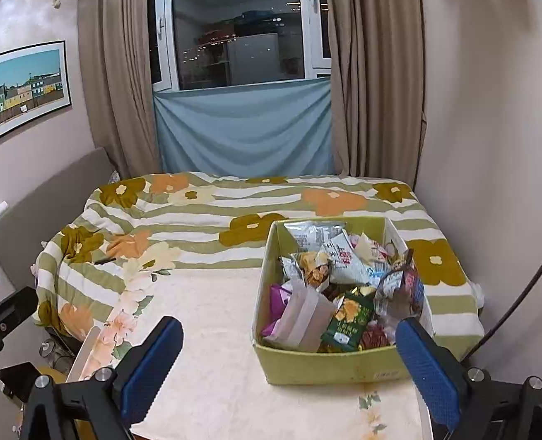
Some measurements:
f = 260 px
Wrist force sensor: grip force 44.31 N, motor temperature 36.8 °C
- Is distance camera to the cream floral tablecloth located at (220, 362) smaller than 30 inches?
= Yep
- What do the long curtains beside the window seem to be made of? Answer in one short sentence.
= They seem to be made of fabric.
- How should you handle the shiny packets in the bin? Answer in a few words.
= Grip gently, avoid crushing them.
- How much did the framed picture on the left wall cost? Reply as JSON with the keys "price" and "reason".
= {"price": null, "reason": "The photo doesn't show what the picture cost, so I can't tell."}
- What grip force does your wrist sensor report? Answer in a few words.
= 44.31 N
